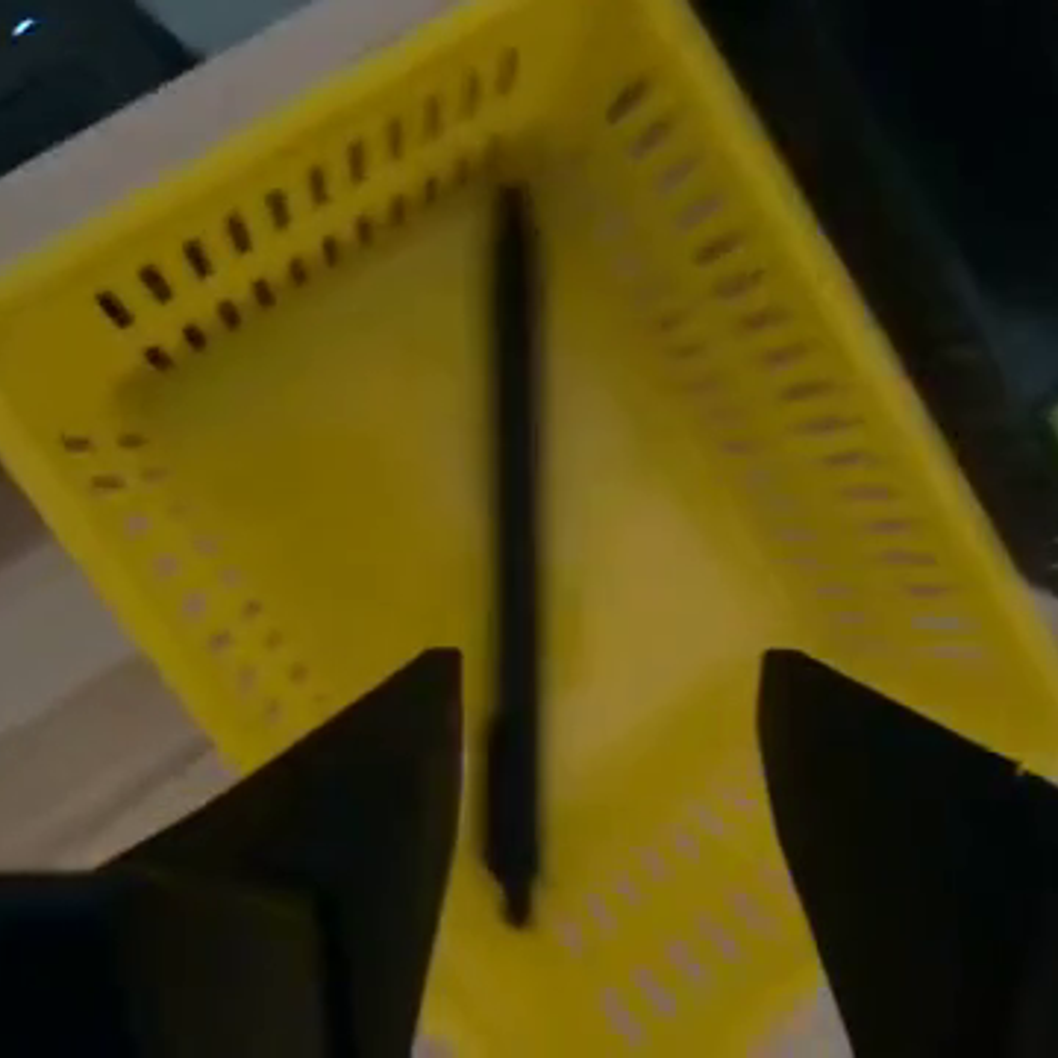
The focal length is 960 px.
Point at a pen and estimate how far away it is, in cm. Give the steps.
Pixel: (512, 530)
Edge pixels: (514, 189), (514, 924)
Apparent size = 924 − 189 = 735 px
Actual size ≈ 14.0 cm
Depth = focal length × actual size ÷ apparent size = 960 × 14.0 ÷ 735 = 18.3 cm
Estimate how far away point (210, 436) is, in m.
0.169
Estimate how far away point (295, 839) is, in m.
0.064
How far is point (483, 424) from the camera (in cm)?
18.4
